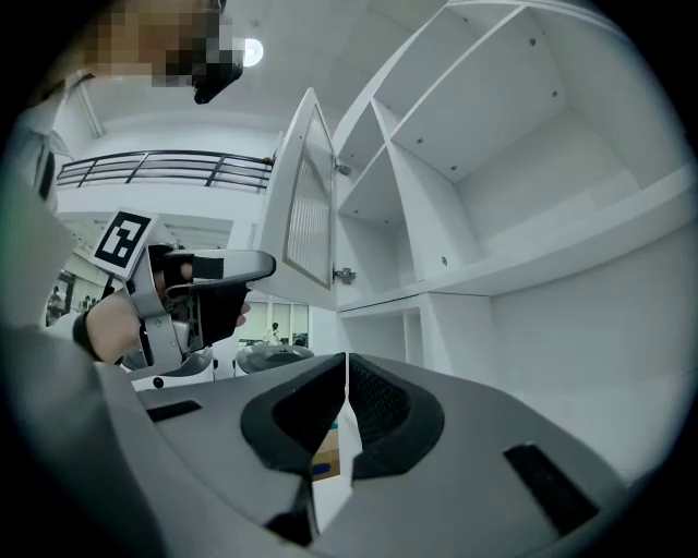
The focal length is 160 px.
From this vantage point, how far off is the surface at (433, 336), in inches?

Around 7.1 inches.

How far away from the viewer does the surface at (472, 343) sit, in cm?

Around 21.6 centimetres.

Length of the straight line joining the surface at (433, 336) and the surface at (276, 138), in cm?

Around 382.1 centimetres.

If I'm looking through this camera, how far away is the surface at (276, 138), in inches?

Around 95.9 inches.

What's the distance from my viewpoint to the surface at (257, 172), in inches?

Around 82.6 inches.

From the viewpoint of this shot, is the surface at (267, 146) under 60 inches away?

Nope.

